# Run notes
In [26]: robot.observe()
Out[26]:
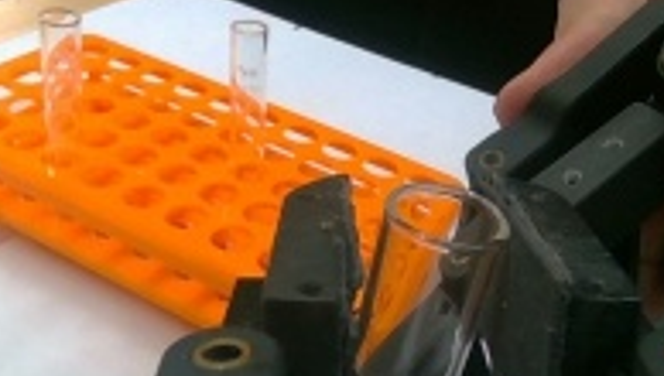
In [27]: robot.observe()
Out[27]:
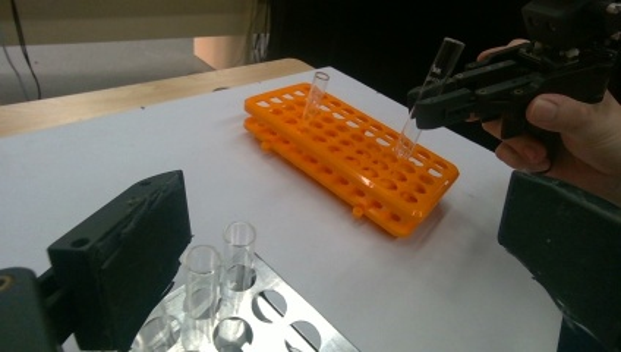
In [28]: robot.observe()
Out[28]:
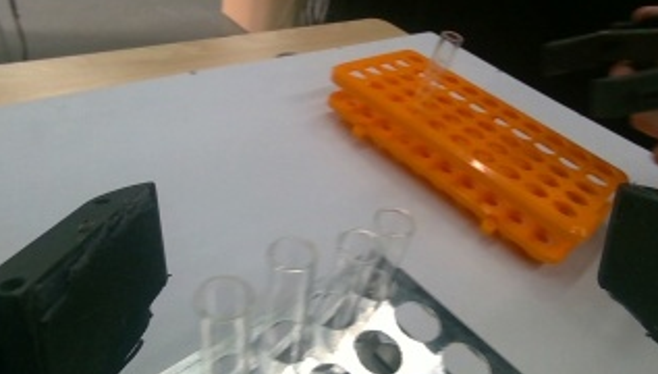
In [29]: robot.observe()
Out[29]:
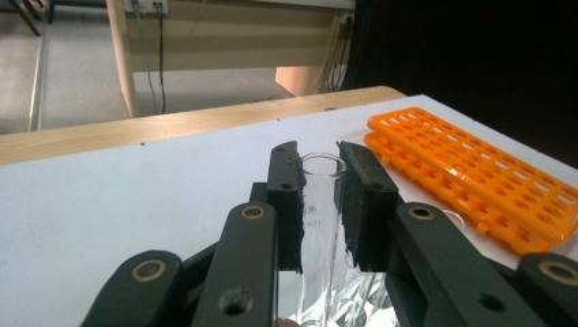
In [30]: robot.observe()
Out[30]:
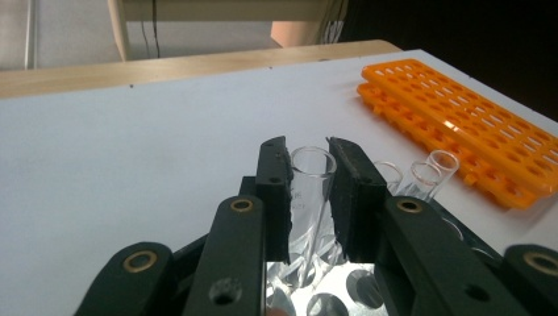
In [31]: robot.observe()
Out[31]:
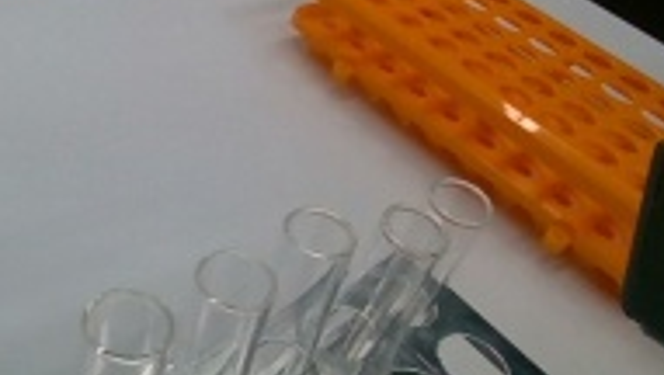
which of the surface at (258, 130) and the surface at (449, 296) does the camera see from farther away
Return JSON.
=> {"value": "surface at (258, 130)"}
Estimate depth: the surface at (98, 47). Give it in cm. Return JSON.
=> {"value_cm": 37.9}
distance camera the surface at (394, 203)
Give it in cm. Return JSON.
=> {"value_cm": 36.8}
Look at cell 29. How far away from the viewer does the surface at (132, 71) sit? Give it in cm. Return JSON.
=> {"value_cm": 139.8}
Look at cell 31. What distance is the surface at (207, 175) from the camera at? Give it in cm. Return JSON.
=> {"value_cm": 33.4}
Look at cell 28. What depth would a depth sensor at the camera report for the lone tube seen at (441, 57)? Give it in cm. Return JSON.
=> {"value_cm": 33.4}
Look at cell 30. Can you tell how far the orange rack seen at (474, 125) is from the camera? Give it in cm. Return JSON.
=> {"value_cm": 32.0}
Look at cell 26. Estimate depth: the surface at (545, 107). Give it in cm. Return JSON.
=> {"value_cm": 13.7}
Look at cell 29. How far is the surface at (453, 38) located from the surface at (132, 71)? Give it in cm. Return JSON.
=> {"value_cm": 141.7}
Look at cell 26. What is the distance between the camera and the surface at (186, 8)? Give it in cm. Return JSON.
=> {"value_cm": 60.1}
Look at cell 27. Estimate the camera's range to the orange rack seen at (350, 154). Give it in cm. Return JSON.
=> {"value_cm": 34.0}
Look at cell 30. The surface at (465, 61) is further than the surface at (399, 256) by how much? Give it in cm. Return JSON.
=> {"value_cm": 104.4}
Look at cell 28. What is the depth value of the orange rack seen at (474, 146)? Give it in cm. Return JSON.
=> {"value_cm": 34.7}
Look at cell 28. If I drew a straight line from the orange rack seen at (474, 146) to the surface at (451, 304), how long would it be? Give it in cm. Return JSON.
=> {"value_cm": 12.7}
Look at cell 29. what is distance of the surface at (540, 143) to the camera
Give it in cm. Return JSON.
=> {"value_cm": 97.5}
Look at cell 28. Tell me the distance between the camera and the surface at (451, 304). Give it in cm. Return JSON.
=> {"value_cm": 28.6}
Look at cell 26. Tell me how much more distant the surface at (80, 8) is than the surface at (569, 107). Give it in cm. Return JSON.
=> {"value_cm": 48.8}
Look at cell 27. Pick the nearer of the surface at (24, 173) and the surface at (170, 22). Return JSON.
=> {"value": "surface at (24, 173)"}
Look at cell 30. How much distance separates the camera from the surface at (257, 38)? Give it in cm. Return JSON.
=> {"value_cm": 224.4}
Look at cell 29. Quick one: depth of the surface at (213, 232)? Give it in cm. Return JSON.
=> {"value_cm": 27.2}
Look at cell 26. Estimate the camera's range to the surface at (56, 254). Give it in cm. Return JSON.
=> {"value_cm": 34.7}
